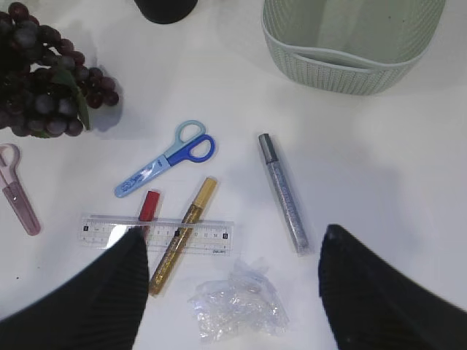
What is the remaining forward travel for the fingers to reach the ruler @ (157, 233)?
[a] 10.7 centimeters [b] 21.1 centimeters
b
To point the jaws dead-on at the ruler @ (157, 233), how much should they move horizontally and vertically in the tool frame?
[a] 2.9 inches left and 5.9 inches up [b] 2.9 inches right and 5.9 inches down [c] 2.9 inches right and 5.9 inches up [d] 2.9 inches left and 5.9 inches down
d
